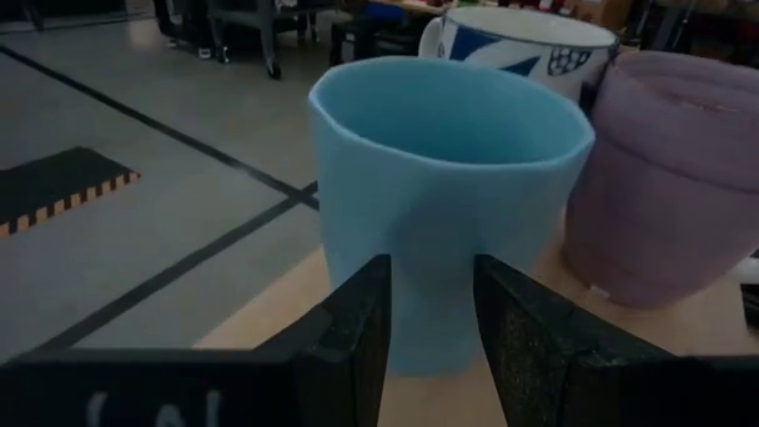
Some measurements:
Would pushing the lilac mug at (683, 197) toward the gripper mean moving it rightward in the camera's view?
(A) yes
(B) no
Answer: (B) no
If a sheet slid horizontally across the camera's lens and covered the lilac mug at (683, 197) before the blue mug at (453, 145), which side did it come in from, left or right?
(A) right
(B) left
Answer: (A) right
In pixel coordinates with the origin at the top-left and y increasing downward, which has the larger y value: the blue mug at (453, 145) or the patterned mug at (506, 39)?
(A) the blue mug
(B) the patterned mug
Answer: (A) the blue mug
